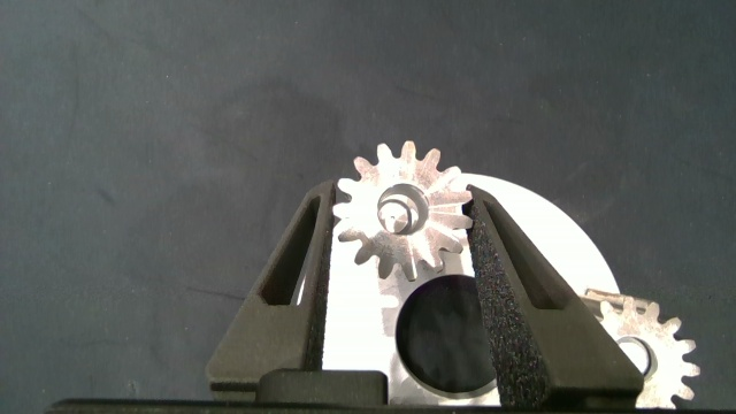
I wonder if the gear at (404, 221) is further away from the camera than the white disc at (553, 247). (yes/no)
no
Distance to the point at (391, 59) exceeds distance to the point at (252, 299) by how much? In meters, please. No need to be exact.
0.11 metres
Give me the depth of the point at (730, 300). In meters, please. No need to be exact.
0.16 metres
